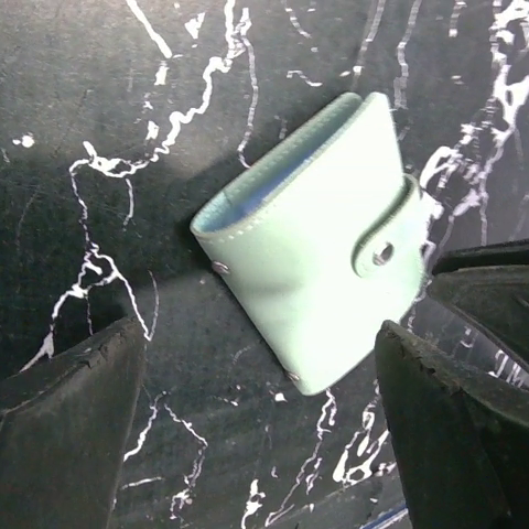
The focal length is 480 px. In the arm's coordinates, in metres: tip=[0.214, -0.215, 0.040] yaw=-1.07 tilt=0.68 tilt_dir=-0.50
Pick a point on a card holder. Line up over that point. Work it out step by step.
Card holder: at (310, 230)
Going straight down, the gripper lands at: (215, 287)
Error right in the picture ≈ 0.026 m
Error up in the picture ≈ 0.023 m
Picture right, in the arm's axes = (cos(yaw), sin(yaw)) = (cos(-1.07), sin(-1.07)) = (0.480, -0.877)
Picture up, in the arm's axes = (-sin(yaw), cos(yaw)) = (0.877, 0.480)
Move = error right × picture right + error up × picture up = 0.026 × (0.480, -0.877) + 0.023 × (0.877, 0.480) = (0.033, -0.012) m
Target = tip + move = (0.214, -0.215) + (0.033, -0.012) = (0.247, -0.227) m
Distance to move = √(0.033² + (-0.012)²) = 0.035 m
Lined up before moving (within 0.02 m)? 0.035 ≥ 0.02, so no
